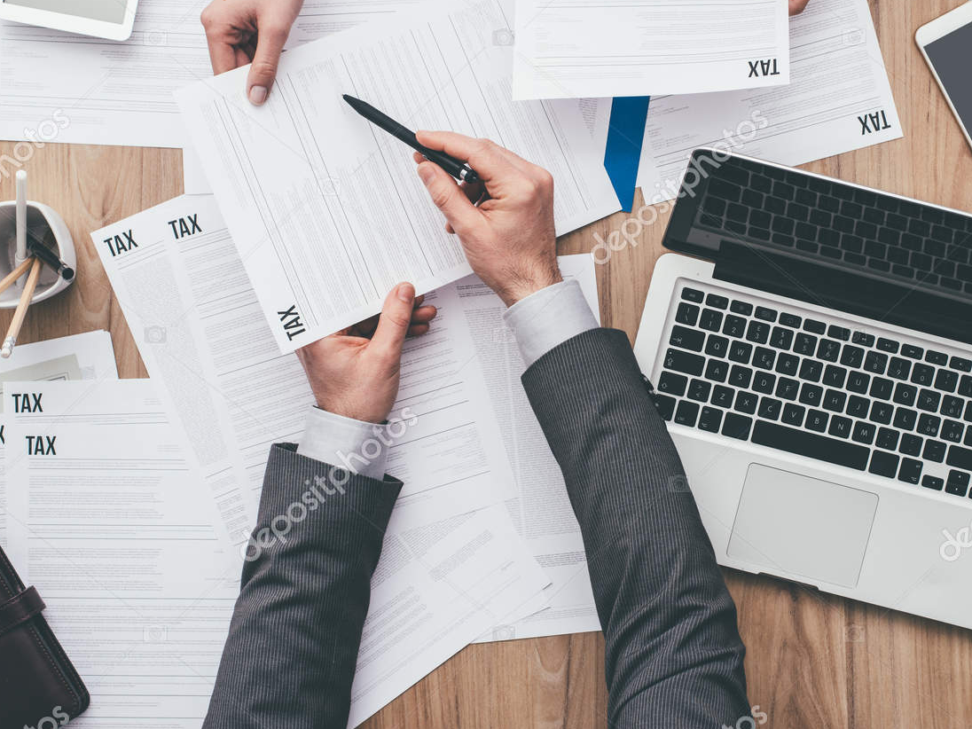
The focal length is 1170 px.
The gray striped suit sleeve located at [639, 544] is at a depth of 81cm.
The estimated distance from the gray striped suit sleeve located at [639, 544] to the white paper document located at [369, 182] is 34cm.
From where the picture was taken, the laptop keyboard located at [835, 393] is about 89cm away.
